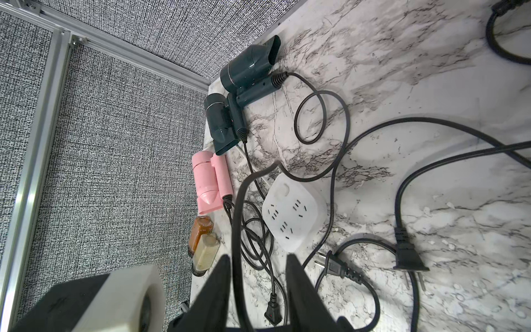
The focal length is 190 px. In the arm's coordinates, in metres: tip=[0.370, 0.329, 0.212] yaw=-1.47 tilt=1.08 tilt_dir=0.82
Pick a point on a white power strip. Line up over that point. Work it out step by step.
White power strip: at (294, 208)
Spot straight below the gripper: (390, 238)
Error right in the image ≈ -0.116 m
Error up in the image ≈ 0.034 m
Image right, in the arm's axes = (cos(yaw), sin(yaw)) = (cos(-1.47), sin(-1.47)) = (0.101, -0.995)
Image up, in the arm's axes = (-sin(yaw), cos(yaw)) = (0.995, 0.101)
Move = error right × image right + error up × image up = -0.116 × (0.101, -0.995) + 0.034 × (0.995, 0.101) = (0.022, 0.119) m
Goal = tip + move = (0.370, 0.329) + (0.022, 0.119) = (0.392, 0.448) m
Length of the move = √(0.022² + 0.119²) = 0.121 m
Lined up to begin with (within 0.02 m)? 0.121 ≥ 0.02, so no
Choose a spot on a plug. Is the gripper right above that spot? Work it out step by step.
Plug: at (273, 316)
Spot straight below the gripper: (390, 238)
Error right in the image ≈ -0.185 m
Error up in the image ≈ -0.129 m
Image right, in the arm's axes = (cos(yaw), sin(yaw)) = (cos(-1.47), sin(-1.47)) = (0.101, -0.995)
Image up, in the arm's axes = (-sin(yaw), cos(yaw)) = (0.995, 0.101)
Move = error right × image right + error up × image up = -0.185 × (0.101, -0.995) + (-0.129) × (0.995, 0.101) = (-0.147, 0.171) m
Goal = tip + move = (0.370, 0.329) + (-0.147, 0.171) = (0.223, 0.500) m
Length of the move = √((-0.147)² + 0.171²) = 0.225 m
Lined up (within 0.02 m)? 0.225 ≥ 0.02, so no
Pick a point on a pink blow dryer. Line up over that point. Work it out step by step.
Pink blow dryer: at (209, 164)
Spot straight below the gripper: (390, 238)
Error right in the image ≈ -0.389 m
Error up in the image ≈ 0.149 m
Image right, in the arm's axes = (cos(yaw), sin(yaw)) = (cos(-1.47), sin(-1.47)) = (0.101, -0.995)
Image up, in the arm's axes = (-sin(yaw), cos(yaw)) = (0.995, 0.101)
Move = error right × image right + error up × image up = -0.389 × (0.101, -0.995) + 0.149 × (0.995, 0.101) = (0.109, 0.402) m
Goal = tip + move = (0.370, 0.329) + (0.109, 0.402) = (0.479, 0.731) m
Length of the move = √(0.109² + 0.402²) = 0.417 m
Lined up to begin with (within 0.02 m)? 0.417 ≥ 0.02, so no
